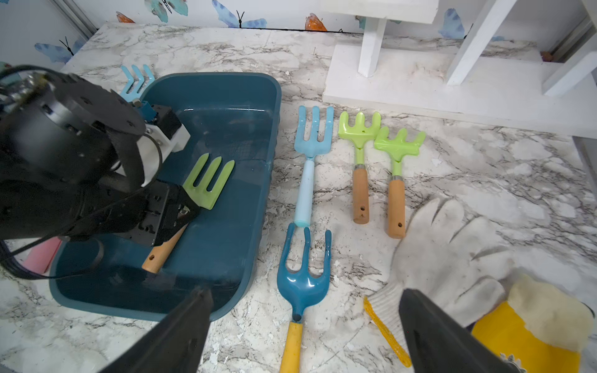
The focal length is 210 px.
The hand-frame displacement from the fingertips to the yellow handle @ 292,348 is one centimetre to the left, eighteen centimetres down and seven centimetres forward.
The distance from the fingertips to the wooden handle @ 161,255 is twenty-eight centimetres.
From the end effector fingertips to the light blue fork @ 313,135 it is thirty-two centimetres.
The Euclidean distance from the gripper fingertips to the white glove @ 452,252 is twenty-eight centimetres.
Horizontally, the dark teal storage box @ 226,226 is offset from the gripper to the left.
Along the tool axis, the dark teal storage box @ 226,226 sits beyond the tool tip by twenty centimetres.
